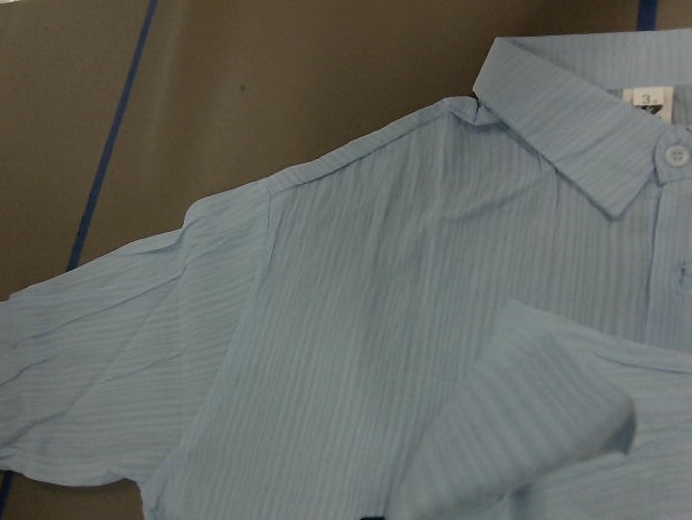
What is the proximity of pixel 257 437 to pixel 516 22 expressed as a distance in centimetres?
31.6

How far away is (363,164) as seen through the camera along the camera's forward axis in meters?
0.359

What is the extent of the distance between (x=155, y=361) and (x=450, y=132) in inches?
10.05

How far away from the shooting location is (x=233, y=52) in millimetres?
431

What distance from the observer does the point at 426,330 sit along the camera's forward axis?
311 mm

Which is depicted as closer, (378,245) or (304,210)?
(378,245)

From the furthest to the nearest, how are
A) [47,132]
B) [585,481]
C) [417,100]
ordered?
[47,132] > [417,100] > [585,481]

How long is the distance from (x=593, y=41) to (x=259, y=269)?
10.10 inches

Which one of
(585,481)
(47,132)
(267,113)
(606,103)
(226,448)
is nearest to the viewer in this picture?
(585,481)

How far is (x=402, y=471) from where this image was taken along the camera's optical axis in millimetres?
292

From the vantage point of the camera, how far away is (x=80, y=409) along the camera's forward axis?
38.1cm

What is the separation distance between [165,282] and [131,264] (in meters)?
0.037

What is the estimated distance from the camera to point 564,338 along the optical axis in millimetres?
281

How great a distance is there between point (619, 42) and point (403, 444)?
0.889ft

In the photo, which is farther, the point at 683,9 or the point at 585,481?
the point at 683,9

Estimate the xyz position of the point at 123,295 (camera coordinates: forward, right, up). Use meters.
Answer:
(0.397, -0.167, -0.027)

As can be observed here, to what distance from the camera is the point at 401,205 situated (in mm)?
341

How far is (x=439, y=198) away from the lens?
1.091 feet

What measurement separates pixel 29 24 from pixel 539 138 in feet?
1.717

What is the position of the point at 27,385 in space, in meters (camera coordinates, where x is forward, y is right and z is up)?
(0.404, -0.245, -0.097)

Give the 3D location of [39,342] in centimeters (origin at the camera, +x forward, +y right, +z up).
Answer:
(41.2, -24.1, -6.5)

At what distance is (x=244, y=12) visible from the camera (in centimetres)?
43.9

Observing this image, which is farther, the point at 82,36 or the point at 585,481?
the point at 82,36
